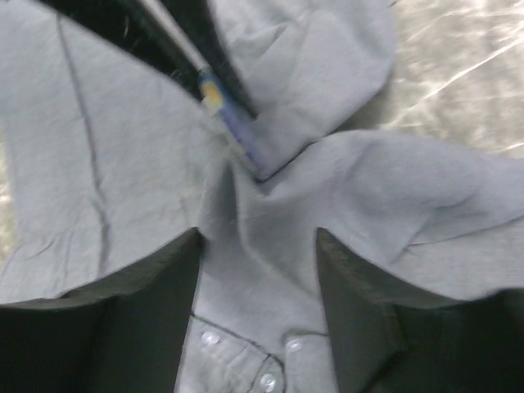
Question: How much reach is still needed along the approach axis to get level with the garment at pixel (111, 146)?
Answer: 0.133 m along the approach axis.

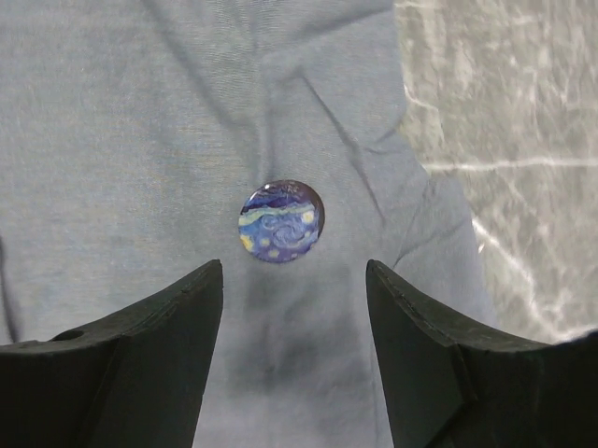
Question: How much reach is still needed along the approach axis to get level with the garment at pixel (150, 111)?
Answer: 0.059 m along the approach axis.

